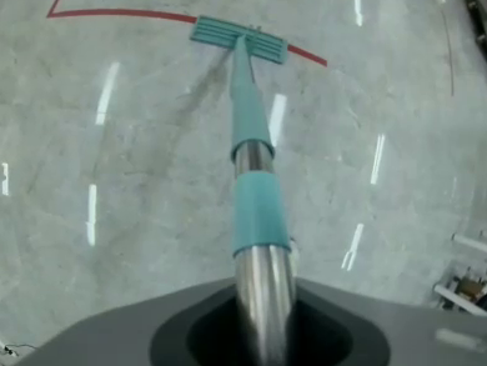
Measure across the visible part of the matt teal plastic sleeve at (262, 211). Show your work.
Actual size ≈ 2.3 cm
Endpoints: (235, 213), (282, 210)
Size in pixels = √((282 − 235)² + (213 − 210)²) = 47 px
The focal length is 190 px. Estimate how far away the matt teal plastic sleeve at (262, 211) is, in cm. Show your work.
Depth = focal length × actual size ÷ size in pixels = 190 × 2.3 ÷ 47 = 9.3 cm
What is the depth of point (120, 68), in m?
0.468
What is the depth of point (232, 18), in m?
0.521
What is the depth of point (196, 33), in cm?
50.2
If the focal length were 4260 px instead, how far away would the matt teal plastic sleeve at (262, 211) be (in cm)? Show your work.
Depth = focal length × actual size ÷ size in pixels = 4260 × 2.3 ÷ 47 = 208.5 cm
